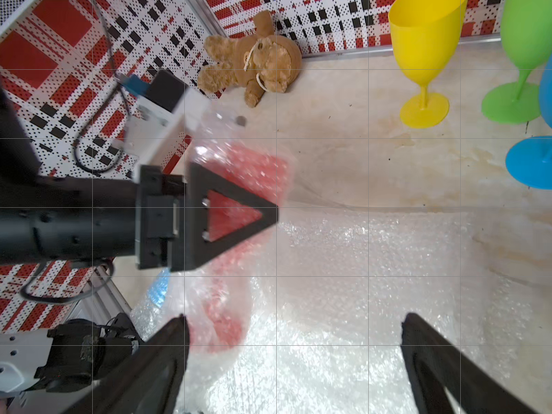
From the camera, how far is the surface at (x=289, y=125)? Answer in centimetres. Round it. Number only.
54
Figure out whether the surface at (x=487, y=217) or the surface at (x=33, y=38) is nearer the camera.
surface at (x=487, y=217)
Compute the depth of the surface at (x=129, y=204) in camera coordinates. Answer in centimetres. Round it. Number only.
17
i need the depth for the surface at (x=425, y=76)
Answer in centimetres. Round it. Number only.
31
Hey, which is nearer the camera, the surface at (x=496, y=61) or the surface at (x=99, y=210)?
surface at (x=99, y=210)
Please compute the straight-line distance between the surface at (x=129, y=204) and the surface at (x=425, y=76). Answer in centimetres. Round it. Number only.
38
